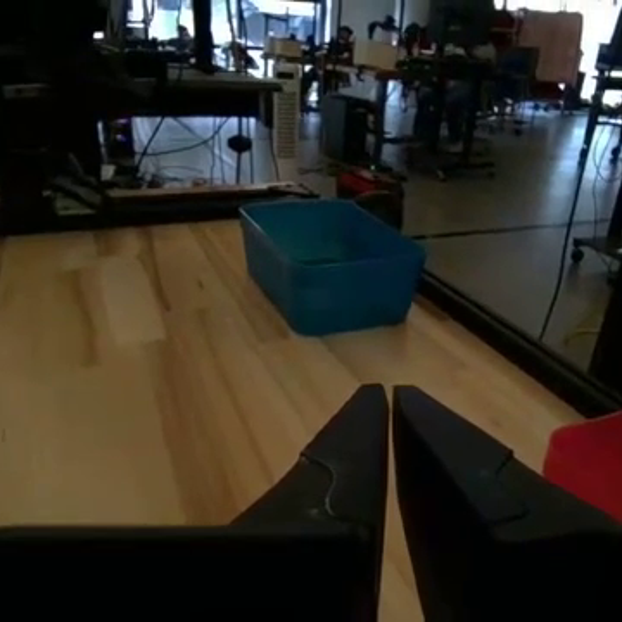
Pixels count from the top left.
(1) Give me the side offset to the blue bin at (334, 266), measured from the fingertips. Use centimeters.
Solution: Left by 1.0 cm.
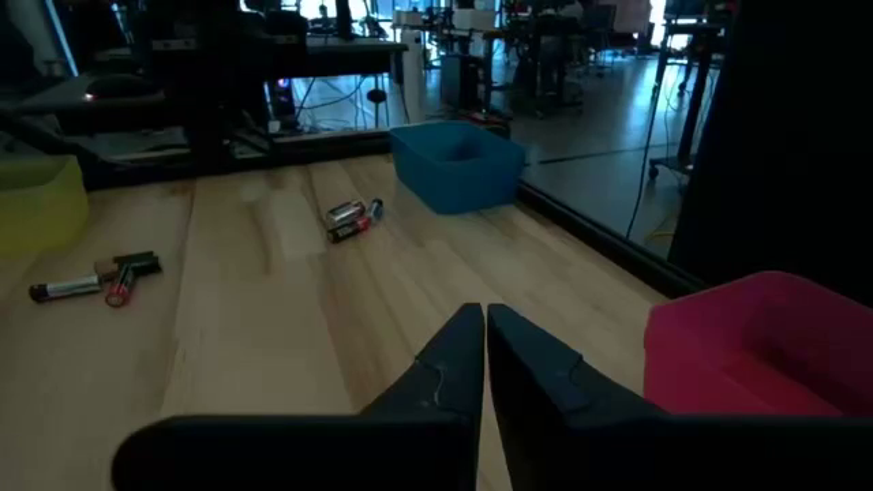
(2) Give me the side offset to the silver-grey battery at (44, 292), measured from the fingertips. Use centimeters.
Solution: Left by 34.6 cm.
